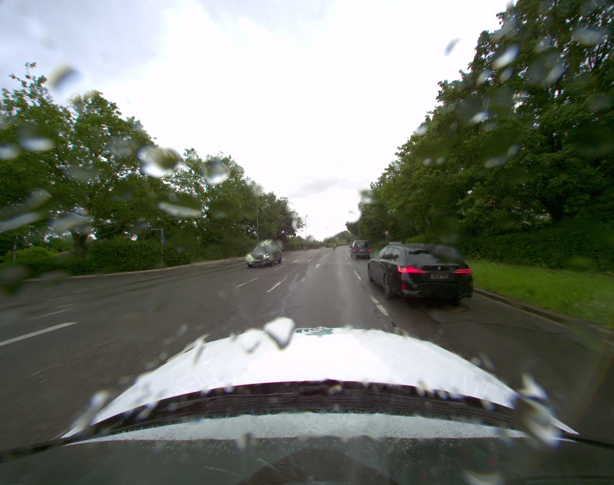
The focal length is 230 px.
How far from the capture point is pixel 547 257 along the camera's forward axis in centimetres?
1008

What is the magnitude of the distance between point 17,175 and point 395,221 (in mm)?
36951

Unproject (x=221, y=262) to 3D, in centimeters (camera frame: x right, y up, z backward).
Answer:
(-852, -196, -2188)

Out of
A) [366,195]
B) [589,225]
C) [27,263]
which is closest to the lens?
[589,225]

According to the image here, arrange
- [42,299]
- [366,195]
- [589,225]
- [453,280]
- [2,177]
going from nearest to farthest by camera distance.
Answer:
1. [453,280]
2. [42,299]
3. [589,225]
4. [2,177]
5. [366,195]

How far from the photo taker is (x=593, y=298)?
178 inches

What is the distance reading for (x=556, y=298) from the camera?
4.78m

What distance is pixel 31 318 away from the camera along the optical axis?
531 centimetres

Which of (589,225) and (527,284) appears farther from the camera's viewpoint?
(589,225)

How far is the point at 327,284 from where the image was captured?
8.60 m

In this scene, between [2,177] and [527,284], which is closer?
[527,284]

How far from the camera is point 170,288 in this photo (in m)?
8.61

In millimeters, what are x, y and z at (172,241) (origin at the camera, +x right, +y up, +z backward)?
(-13004, -2, -21561)

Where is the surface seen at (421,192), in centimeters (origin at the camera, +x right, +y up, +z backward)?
(676, 295, -1414)

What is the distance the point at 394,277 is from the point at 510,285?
3.60 metres

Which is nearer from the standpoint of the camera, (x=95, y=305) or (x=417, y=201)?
(x=95, y=305)

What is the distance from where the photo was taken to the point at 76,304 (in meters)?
6.63

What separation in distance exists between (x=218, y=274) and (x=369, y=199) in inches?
1227

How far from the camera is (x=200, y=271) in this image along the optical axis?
1436 centimetres

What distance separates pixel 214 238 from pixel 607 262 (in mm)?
27360

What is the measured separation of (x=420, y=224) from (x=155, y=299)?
2962 centimetres

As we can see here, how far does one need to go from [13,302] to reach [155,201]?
49.3 ft

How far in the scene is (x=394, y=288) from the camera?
5149 mm
